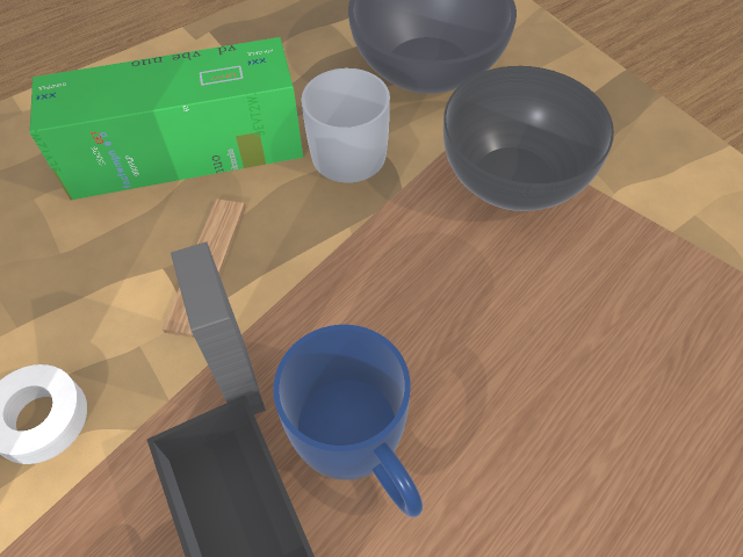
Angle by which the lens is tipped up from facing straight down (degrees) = 33
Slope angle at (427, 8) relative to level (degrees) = 54
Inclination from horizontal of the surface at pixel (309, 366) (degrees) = 87
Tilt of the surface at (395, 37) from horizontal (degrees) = 43
